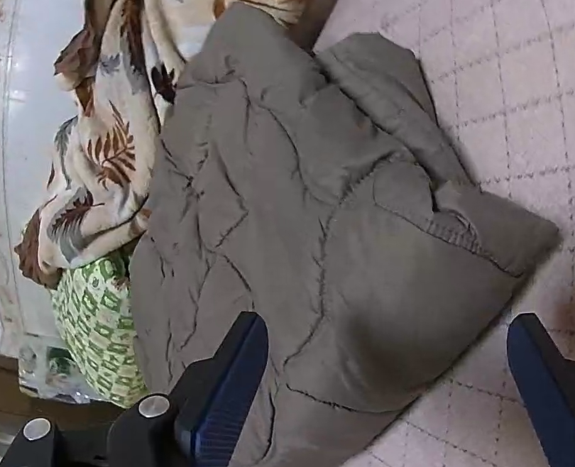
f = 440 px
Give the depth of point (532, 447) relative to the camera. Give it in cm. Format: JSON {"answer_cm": 14.7}
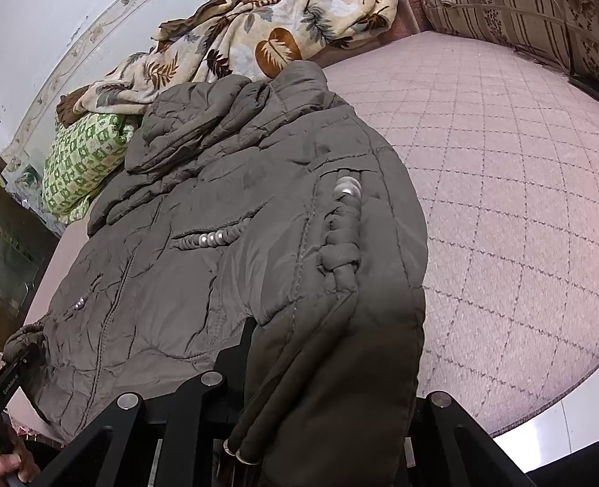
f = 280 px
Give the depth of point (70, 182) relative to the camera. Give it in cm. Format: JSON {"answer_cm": 63.6}
